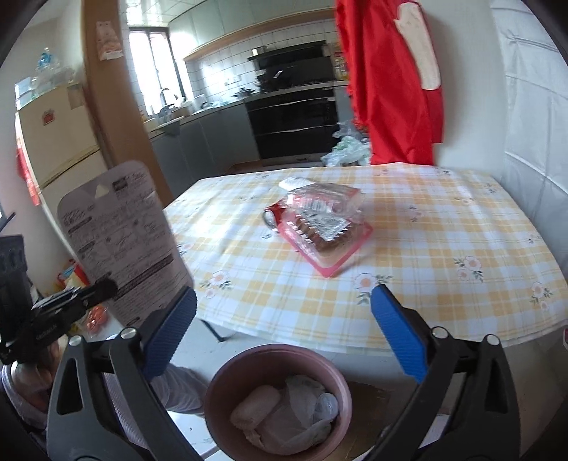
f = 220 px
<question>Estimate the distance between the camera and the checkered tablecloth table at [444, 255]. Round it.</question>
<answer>0.3 metres.</answer>
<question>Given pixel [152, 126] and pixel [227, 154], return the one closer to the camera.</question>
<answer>Pixel [152, 126].</answer>
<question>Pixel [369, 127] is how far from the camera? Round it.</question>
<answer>0.6 metres.</answer>
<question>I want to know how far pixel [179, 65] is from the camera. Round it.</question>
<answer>2.1 metres.</answer>
